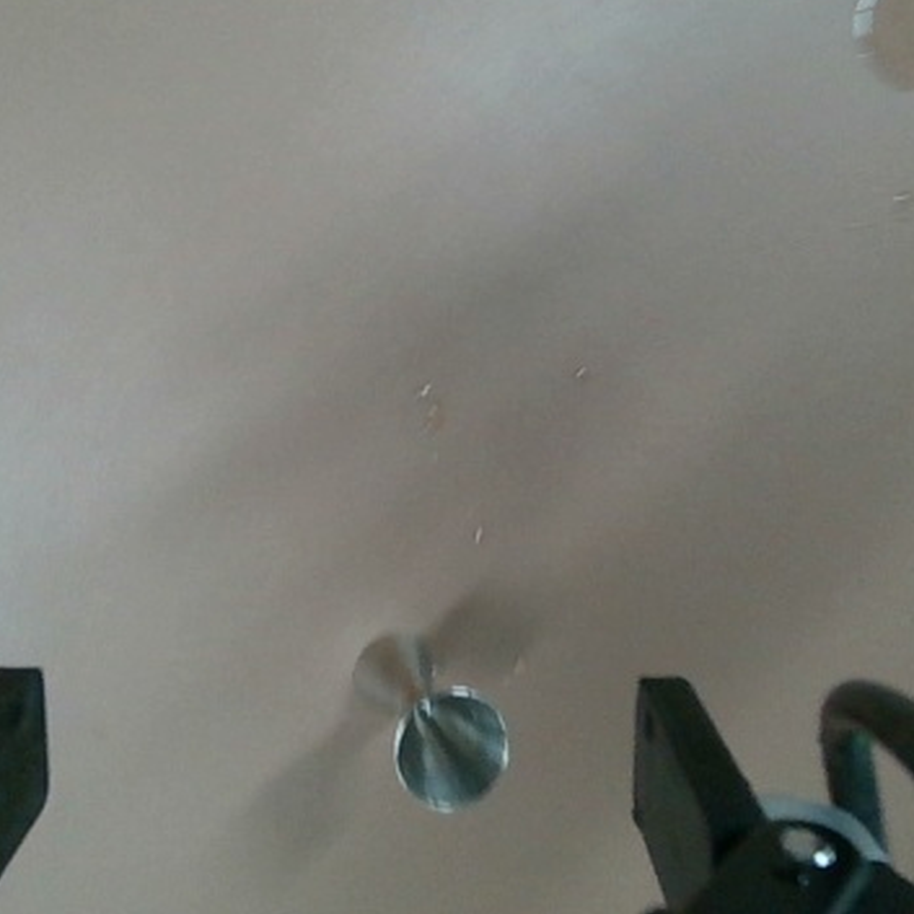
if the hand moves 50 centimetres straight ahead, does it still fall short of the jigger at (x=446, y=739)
no

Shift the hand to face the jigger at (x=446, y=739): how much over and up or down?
right 2.8 centimetres and down 12.2 centimetres

